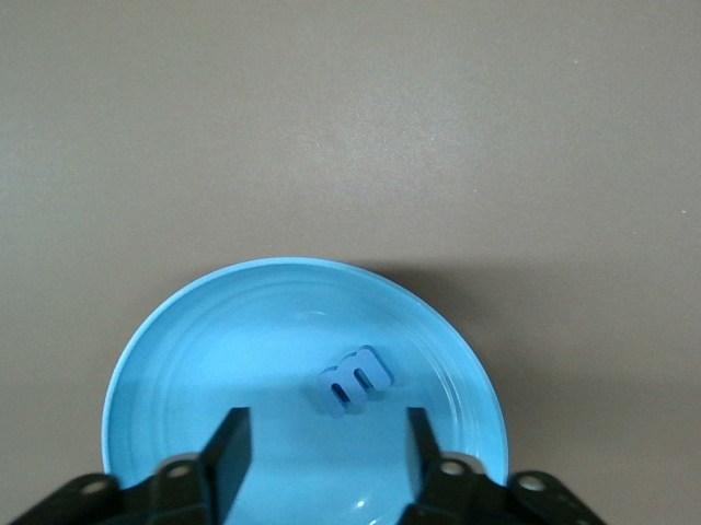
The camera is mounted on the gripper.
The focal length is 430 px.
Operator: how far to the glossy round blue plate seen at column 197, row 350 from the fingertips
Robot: roughly 8.8 cm
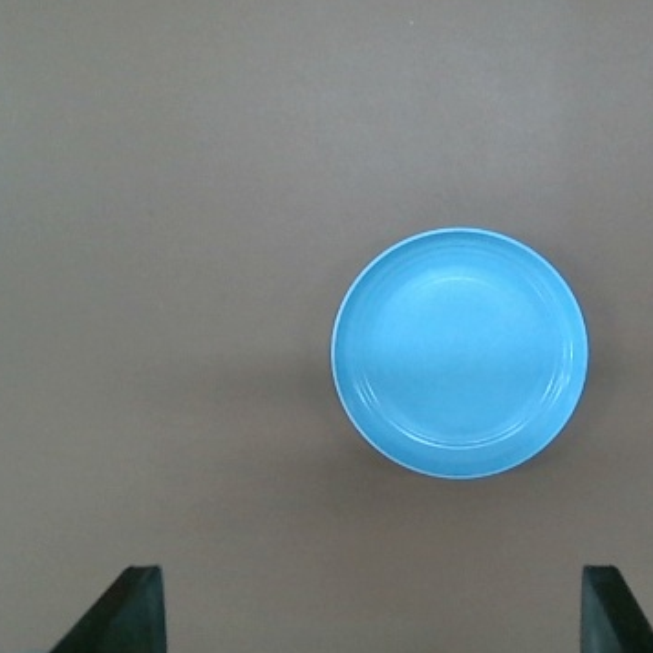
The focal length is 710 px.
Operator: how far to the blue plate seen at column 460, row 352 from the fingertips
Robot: roughly 40.4 cm
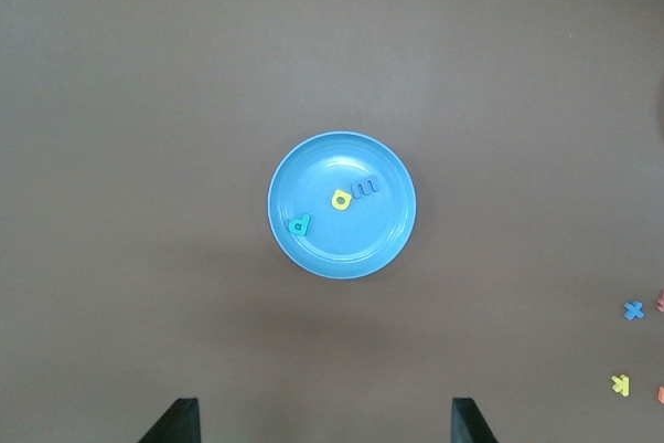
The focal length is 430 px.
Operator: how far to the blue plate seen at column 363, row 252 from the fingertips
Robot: roughly 43.7 cm
